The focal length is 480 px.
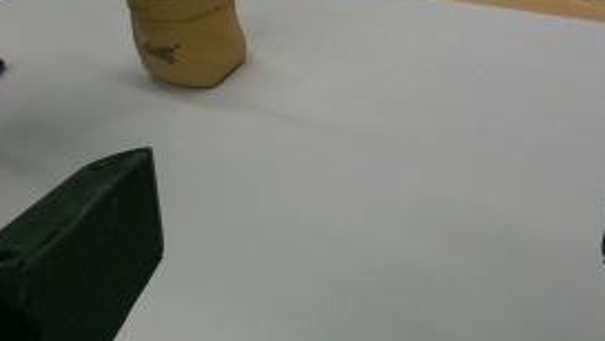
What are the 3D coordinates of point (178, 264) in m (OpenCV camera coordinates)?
(-0.062, 0.047, 0.253)

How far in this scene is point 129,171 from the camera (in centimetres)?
8.4

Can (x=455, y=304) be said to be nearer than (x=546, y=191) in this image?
Yes

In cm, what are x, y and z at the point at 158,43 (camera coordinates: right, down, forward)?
(-10.3, -9.2, 34.9)

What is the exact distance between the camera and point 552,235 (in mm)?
229

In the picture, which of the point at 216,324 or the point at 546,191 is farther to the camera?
the point at 546,191

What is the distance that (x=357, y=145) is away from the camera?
0.299 meters

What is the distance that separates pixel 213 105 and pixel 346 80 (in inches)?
3.90

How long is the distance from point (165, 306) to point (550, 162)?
21.8cm

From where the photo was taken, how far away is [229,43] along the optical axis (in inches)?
14.23

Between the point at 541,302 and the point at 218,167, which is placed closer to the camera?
the point at 541,302

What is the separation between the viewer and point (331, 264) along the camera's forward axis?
0.238 m

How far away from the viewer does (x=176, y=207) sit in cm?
28.3

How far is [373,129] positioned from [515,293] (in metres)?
0.135

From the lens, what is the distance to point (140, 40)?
0.363 meters

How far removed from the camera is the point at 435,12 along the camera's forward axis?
0.415 metres

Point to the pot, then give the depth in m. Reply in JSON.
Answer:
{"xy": [185, 25], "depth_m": 0.336}

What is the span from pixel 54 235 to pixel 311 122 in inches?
10.31
